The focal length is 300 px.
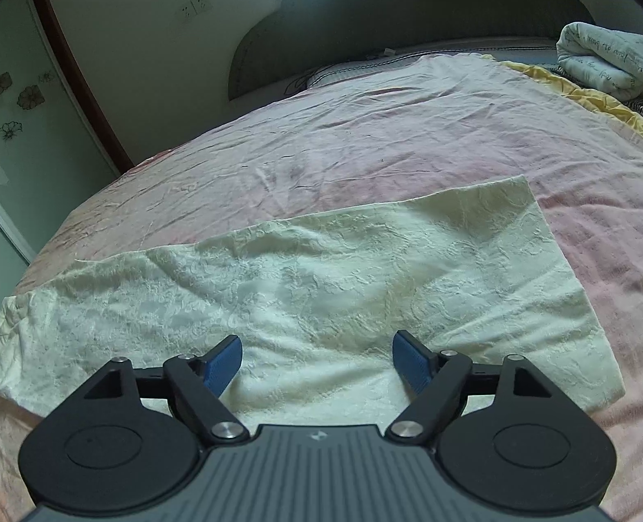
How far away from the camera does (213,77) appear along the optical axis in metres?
1.175

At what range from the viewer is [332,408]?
0.129 meters

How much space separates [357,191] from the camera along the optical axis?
250 millimetres

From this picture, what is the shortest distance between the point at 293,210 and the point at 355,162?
8.4 centimetres

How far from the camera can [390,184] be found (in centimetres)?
24.3

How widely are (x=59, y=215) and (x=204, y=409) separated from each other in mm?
1474

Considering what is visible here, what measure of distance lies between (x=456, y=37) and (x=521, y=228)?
4.489ft

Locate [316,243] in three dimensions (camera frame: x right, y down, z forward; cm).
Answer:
(-0.4, -1.2, 20.5)

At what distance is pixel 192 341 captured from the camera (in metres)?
0.188

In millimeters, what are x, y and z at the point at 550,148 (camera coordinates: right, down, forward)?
(206, -103, 205)

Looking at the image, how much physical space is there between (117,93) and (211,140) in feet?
3.918

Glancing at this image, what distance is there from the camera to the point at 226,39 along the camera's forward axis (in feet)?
3.453

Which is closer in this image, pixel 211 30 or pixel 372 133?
pixel 372 133

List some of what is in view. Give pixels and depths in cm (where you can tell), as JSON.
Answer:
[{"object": "rolled quilt", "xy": [603, 49]}, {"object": "bedsheet", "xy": [363, 129], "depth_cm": 35.0}, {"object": "pants", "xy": [321, 282], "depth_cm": 18.9}, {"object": "dark headboard", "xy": [402, 23], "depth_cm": 97.1}]

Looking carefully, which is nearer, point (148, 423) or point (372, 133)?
point (148, 423)

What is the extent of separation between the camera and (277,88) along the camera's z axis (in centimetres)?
120.2

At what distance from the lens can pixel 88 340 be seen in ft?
0.756

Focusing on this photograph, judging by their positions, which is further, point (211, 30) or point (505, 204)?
point (211, 30)
